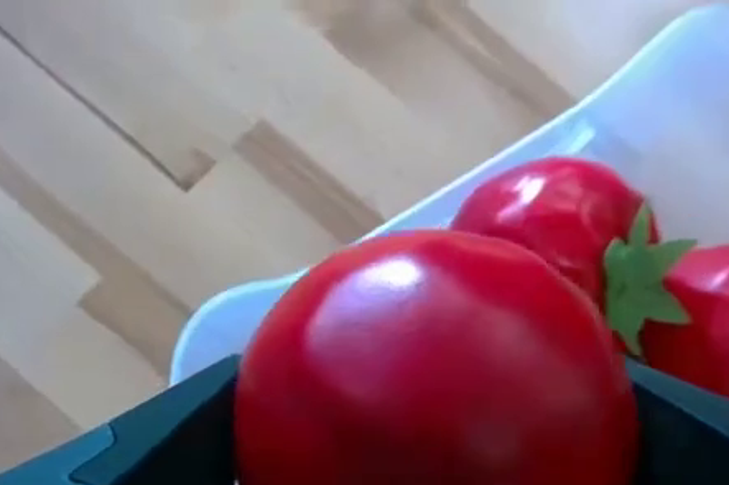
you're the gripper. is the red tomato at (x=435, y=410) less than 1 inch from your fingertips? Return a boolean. False
